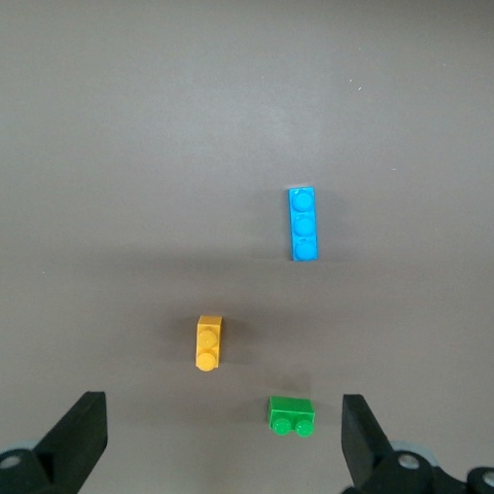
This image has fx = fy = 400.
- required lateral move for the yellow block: Left
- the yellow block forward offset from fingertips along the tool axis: 35.7cm
